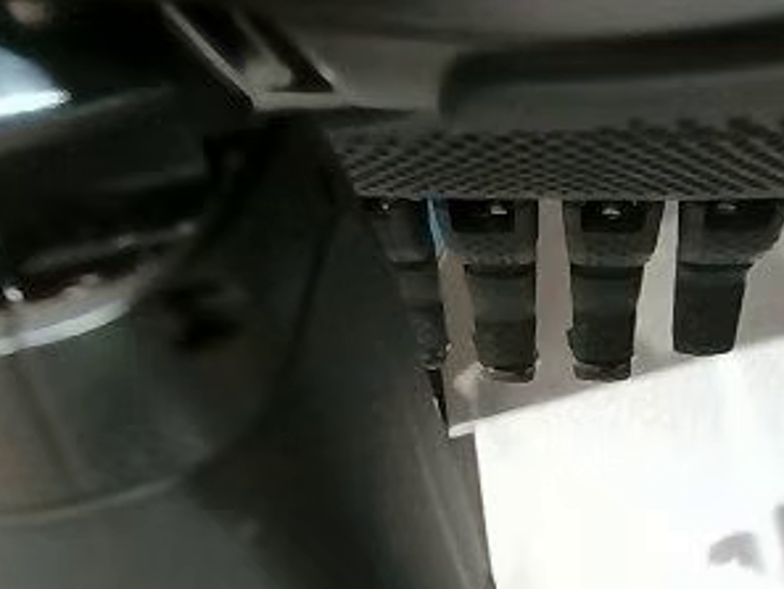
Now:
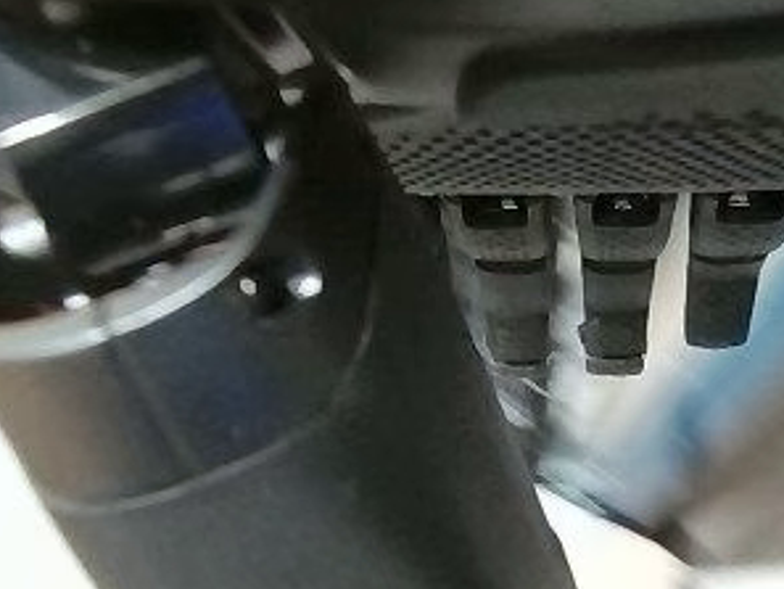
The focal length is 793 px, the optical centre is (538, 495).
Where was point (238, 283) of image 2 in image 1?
moved
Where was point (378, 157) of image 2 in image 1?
on the gripper
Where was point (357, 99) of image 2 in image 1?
on the gripper
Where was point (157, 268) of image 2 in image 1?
moved
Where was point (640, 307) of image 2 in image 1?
on the gripper
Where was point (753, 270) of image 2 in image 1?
on the gripper
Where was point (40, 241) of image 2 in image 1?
on the gripper
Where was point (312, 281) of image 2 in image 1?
moved
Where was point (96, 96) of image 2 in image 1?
moved
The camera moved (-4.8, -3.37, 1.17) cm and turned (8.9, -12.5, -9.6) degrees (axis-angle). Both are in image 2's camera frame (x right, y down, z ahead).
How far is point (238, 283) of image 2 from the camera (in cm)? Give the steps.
In image 1: it moved, so can't triangulate
Estimated depth ≈ 4.9 cm
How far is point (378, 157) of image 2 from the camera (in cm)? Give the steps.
In image 1: it moves with the camera, so can't triangulate
Estimated depth ≈ 5.7 cm
